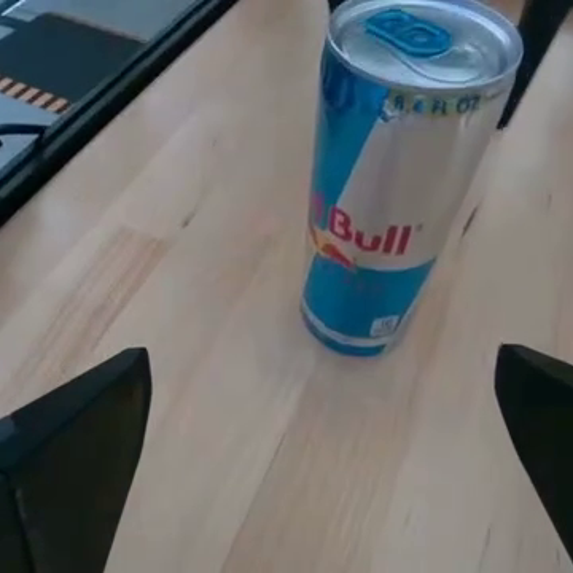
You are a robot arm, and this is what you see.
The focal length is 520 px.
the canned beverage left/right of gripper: Right.
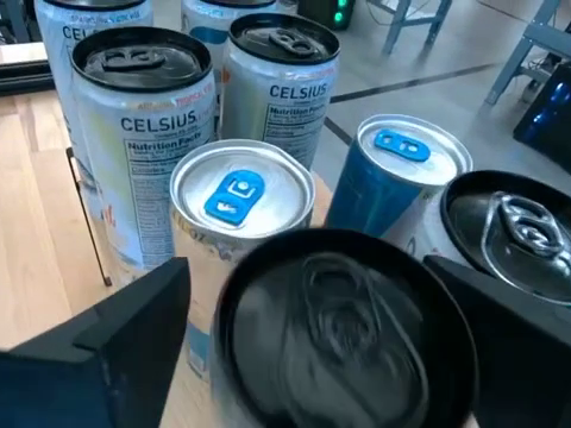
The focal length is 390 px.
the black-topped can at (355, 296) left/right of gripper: Right.
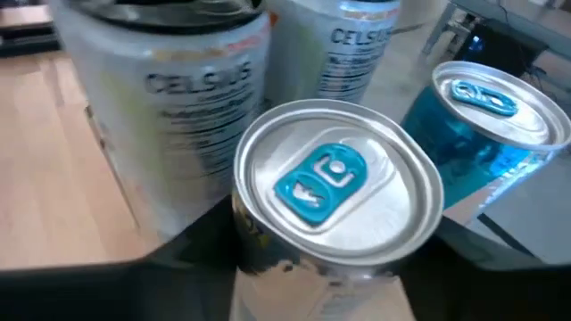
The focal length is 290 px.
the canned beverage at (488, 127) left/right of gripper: Right.
